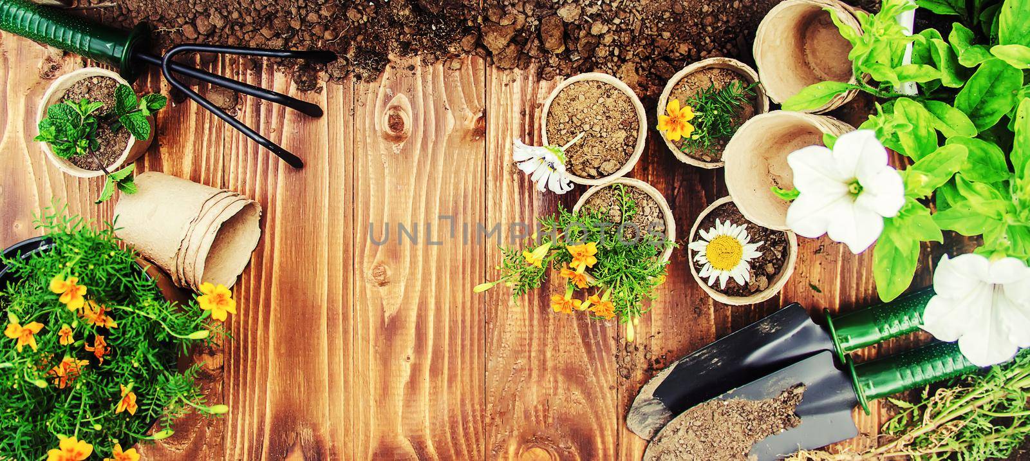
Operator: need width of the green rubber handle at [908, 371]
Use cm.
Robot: 3 centimetres.
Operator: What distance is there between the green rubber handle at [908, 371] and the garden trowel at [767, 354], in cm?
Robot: 11 centimetres.
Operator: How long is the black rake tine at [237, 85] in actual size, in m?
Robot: 0.15 metres.
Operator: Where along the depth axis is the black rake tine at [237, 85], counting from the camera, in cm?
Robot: 56 centimetres.
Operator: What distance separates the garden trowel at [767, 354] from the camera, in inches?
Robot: 24 inches.
